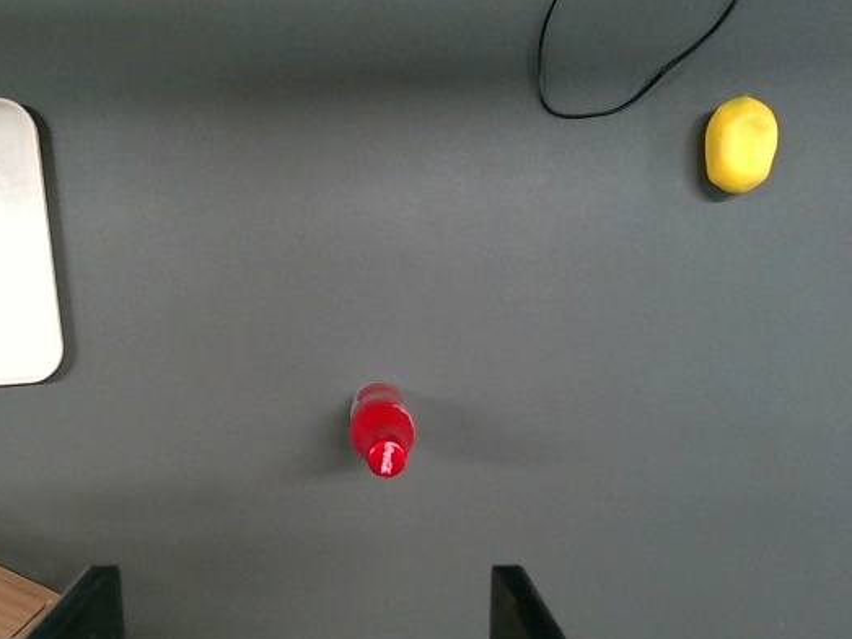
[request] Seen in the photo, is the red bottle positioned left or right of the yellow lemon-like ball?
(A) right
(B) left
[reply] (B) left
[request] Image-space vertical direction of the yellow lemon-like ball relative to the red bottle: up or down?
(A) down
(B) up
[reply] (B) up
